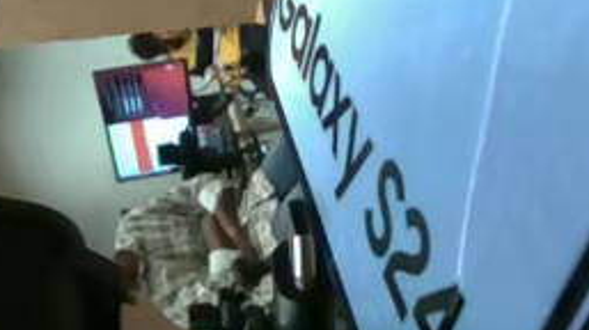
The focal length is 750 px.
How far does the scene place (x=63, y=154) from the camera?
380.7 centimetres

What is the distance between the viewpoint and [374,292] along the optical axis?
0.258 ft

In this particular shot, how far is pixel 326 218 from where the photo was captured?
93 mm

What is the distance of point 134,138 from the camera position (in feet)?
11.991

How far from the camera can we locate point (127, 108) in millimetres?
3599

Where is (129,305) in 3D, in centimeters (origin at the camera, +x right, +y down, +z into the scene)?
(-7.0, 5.9, 32.6)

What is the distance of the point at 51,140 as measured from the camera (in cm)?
377.4

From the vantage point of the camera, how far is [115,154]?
12.063 feet

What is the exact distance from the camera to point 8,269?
11.14 inches

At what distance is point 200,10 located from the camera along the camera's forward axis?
0.926m
